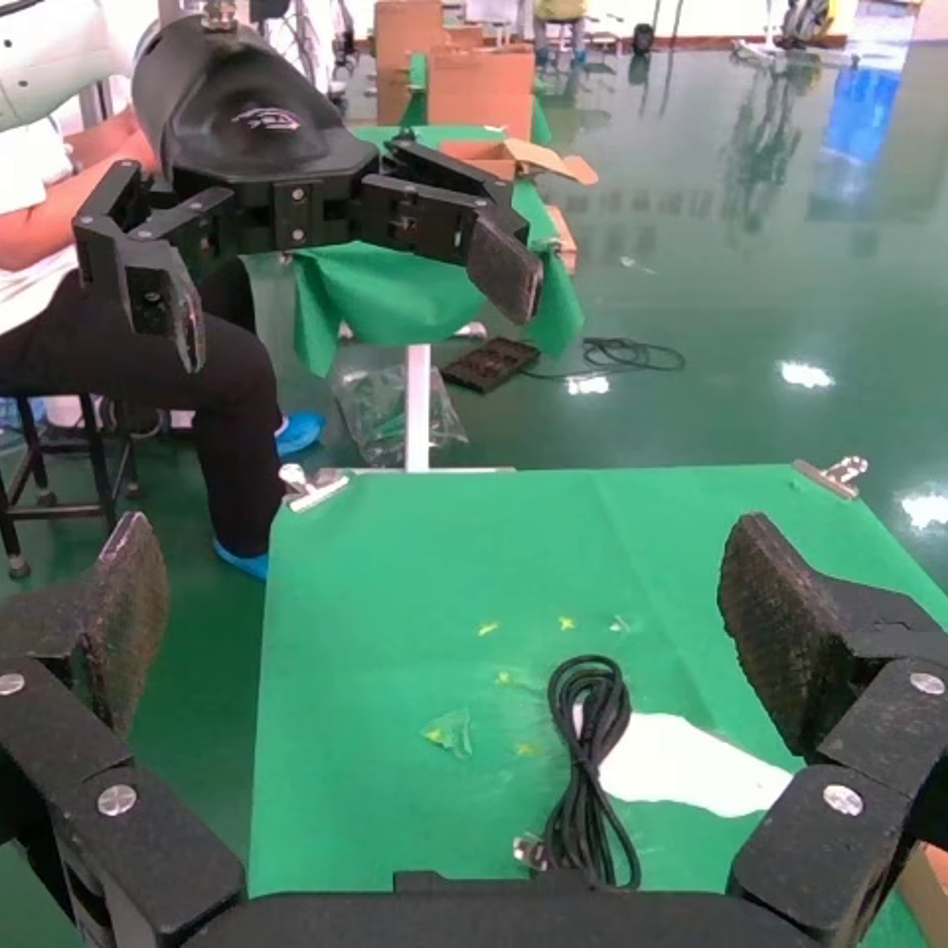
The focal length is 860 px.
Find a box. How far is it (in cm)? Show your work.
Location: (478, 78)
Endpoints: (430, 88), (532, 92)
Span in pixels = √((532 - 430)² + (92 - 88)²) = 102 px
Physical span ≈ 32.1 cm
Depth = focal length × physical span / span in pixels = 860 × 32.1 / 102 = 270.6 cm
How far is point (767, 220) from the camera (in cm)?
376.1
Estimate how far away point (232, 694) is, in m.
1.658
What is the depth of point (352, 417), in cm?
250.0
